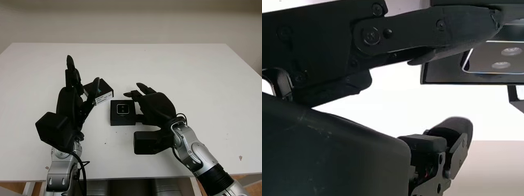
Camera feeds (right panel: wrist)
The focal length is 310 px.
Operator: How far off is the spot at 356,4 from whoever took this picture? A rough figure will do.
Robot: Approximately 9 cm.
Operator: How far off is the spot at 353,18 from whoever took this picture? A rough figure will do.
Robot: Approximately 9 cm.
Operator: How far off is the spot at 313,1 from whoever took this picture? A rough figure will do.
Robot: Approximately 18 cm.
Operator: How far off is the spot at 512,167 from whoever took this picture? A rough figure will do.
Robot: Approximately 61 cm.
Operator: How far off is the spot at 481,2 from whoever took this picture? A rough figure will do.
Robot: Approximately 12 cm.
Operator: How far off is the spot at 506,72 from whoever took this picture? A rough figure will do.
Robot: Approximately 18 cm.
